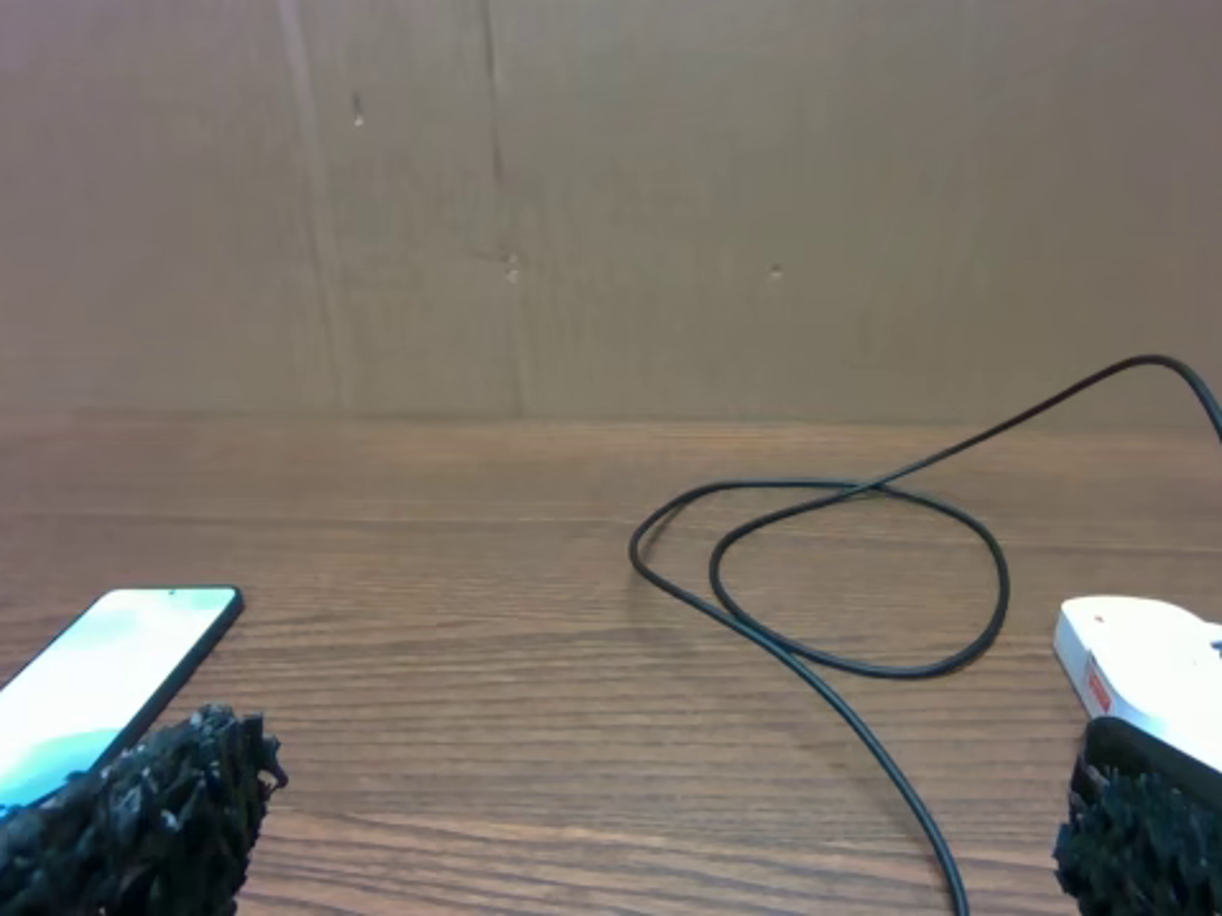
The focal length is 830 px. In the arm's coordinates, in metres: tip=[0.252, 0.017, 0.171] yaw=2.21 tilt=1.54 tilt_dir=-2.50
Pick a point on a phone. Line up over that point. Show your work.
Phone: at (77, 708)
Going straight down, the gripper lands: below the picture
Offset right in the picture ≈ -0.260 m
Offset up in the picture ≈ 0.196 m
Picture right, in the arm's axes = (cos(yaw), sin(yaw)) = (cos(2.21), sin(2.21)) = (-0.597, 0.803)
Picture up, in the arm's axes = (-sin(yaw), cos(yaw)) = (-0.803, -0.597)
Move = offset right * picture right + offset up * picture up = -0.260 * (-0.597, 0.803) + 0.196 * (-0.803, -0.597) = (-0.002, -0.326) m
Goal = tip + move = (0.252, 0.017) + (-0.002, -0.326) = (0.250, -0.309) m
Distance to move = sqrt((-0.002)^2 + (-0.326)^2) = 0.326 m
Lined up already (within 0.02 m)? 0.326 >= 0.02, so no
